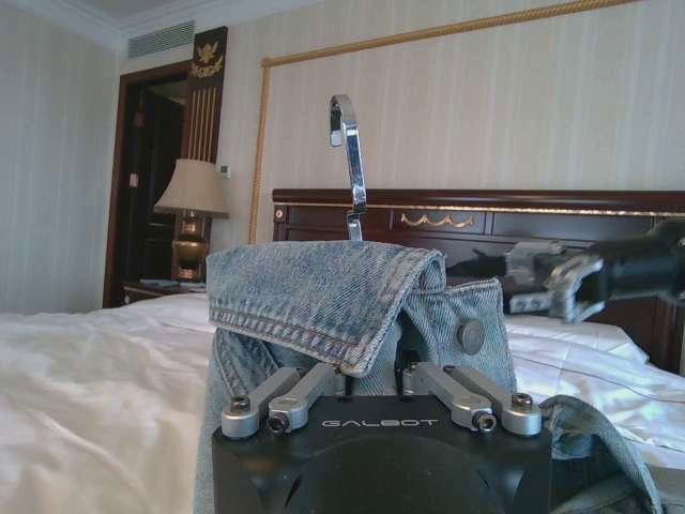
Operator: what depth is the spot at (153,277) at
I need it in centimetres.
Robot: 353.8 centimetres
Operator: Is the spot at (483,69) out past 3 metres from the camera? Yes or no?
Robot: No
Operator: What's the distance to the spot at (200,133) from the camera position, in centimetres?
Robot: 276.5 centimetres
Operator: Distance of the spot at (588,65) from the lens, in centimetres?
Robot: 169.7 centimetres
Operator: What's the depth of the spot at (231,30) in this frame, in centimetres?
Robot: 266.1 centimetres
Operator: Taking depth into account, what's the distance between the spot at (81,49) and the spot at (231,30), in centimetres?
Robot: 124.0 centimetres
